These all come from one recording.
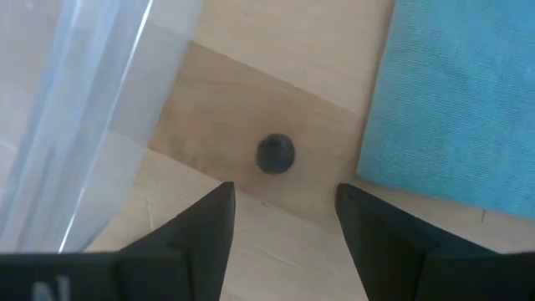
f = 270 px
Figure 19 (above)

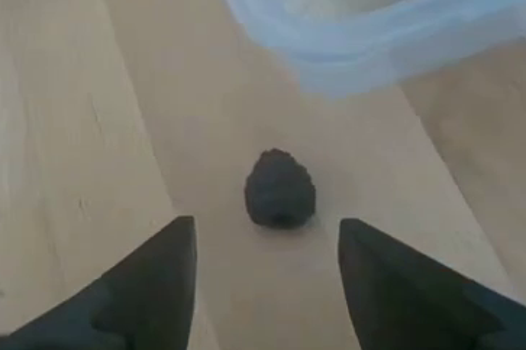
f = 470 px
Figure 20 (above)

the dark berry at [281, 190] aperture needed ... 2.3 cm
